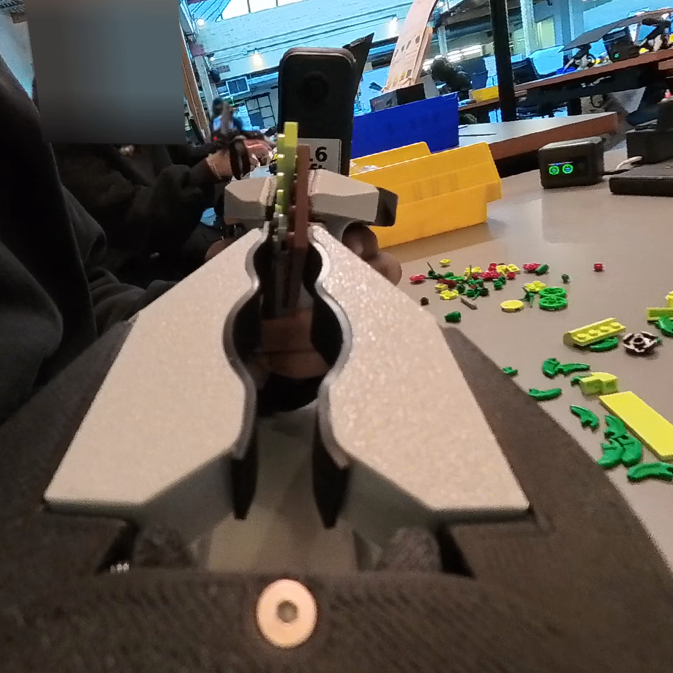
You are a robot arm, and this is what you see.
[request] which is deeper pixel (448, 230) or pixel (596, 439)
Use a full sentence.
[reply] Checking pixel (448, 230) against pixel (596, 439), the farther from the camera turns out to be pixel (448, 230).
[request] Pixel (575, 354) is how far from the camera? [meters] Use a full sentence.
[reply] The z-distance from the camera to pixel (575, 354) is 0.322 m.
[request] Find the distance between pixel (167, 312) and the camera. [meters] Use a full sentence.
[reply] Pixel (167, 312) appears at a camera distance of 0.095 m.
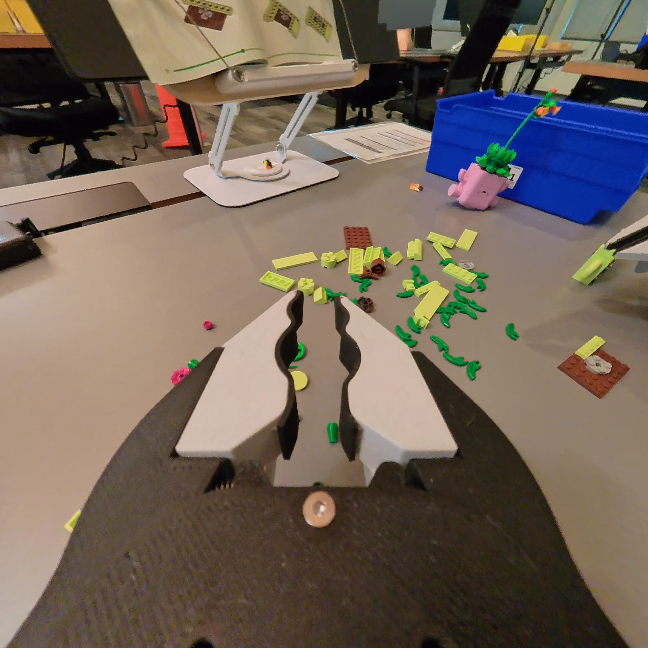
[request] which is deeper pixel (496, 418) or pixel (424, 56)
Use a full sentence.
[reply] Checking pixel (496, 418) against pixel (424, 56), the farther from the camera turns out to be pixel (424, 56).
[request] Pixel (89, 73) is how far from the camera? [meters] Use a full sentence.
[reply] The z-distance from the camera to pixel (89, 73) is 0.213 m.
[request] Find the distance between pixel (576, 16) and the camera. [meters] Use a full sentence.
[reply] Pixel (576, 16) appears at a camera distance of 4.420 m.
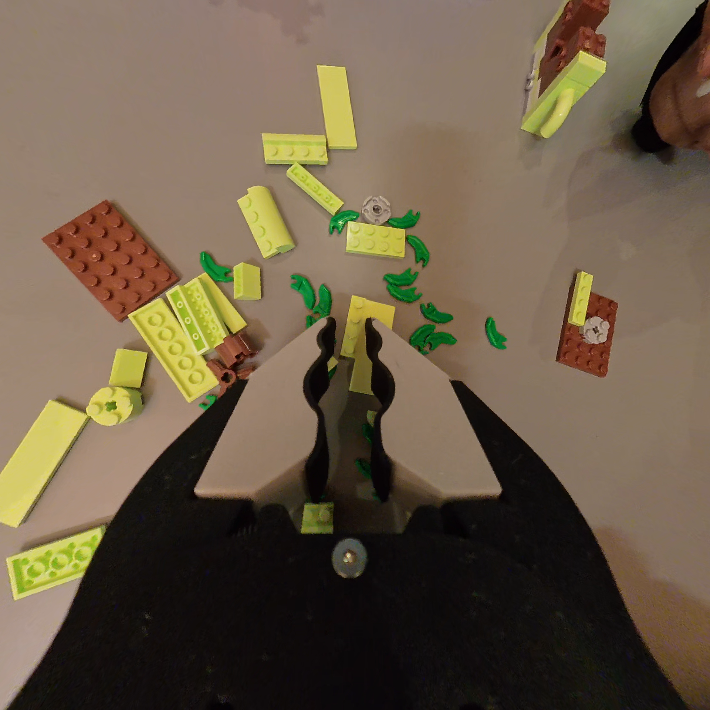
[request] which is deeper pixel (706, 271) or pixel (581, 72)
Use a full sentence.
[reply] Checking pixel (706, 271) against pixel (581, 72), the farther from the camera turns out to be pixel (706, 271).
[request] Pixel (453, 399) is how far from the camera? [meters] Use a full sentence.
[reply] The z-distance from the camera to pixel (453, 399) is 0.089 m.
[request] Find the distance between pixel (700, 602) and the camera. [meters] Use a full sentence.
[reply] Pixel (700, 602) appears at a camera distance of 0.174 m.
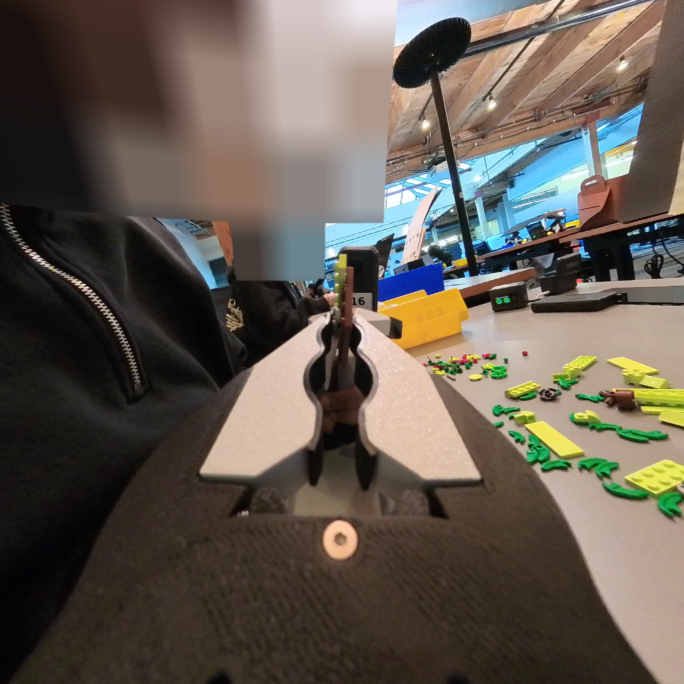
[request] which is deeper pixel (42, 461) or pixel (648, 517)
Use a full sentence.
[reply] Checking pixel (42, 461) against pixel (648, 517), the farther from the camera turns out to be pixel (648, 517).
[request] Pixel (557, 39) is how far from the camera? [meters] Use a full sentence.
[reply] The z-distance from the camera to pixel (557, 39) is 4.183 m.
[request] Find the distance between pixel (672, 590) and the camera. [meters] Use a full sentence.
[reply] Pixel (672, 590) appears at a camera distance of 0.123 m.
